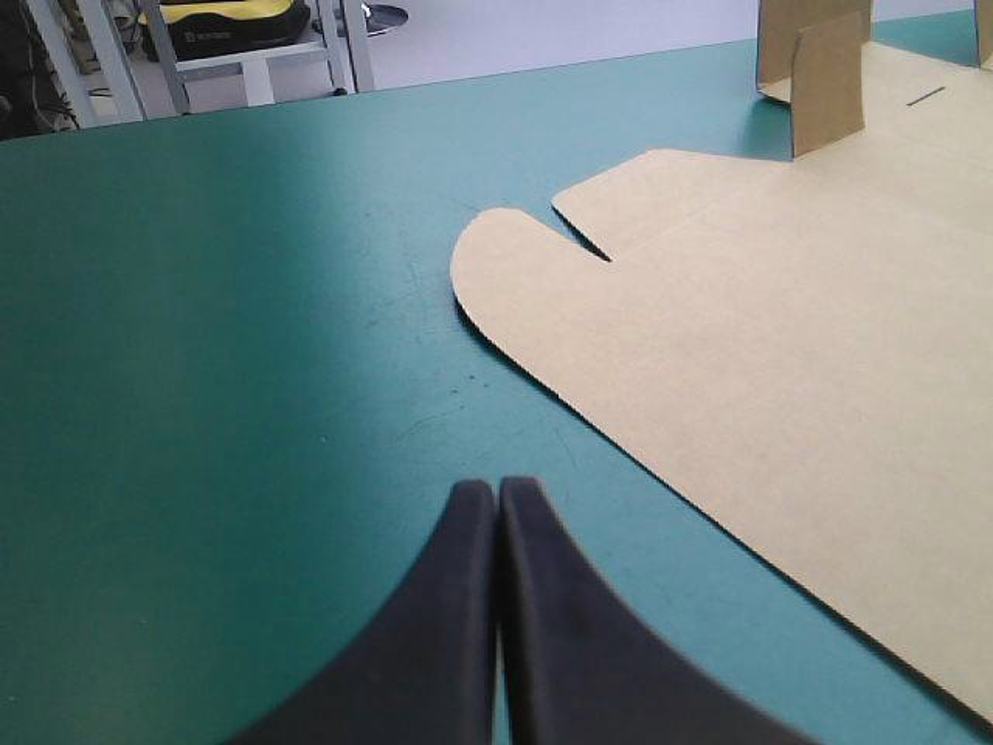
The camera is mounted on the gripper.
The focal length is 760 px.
I need to line up with the bare cover @ x=652, y=326. How far sideways, in centimetres? Format: JSON Count left as positive. Answer: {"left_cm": -9.0}
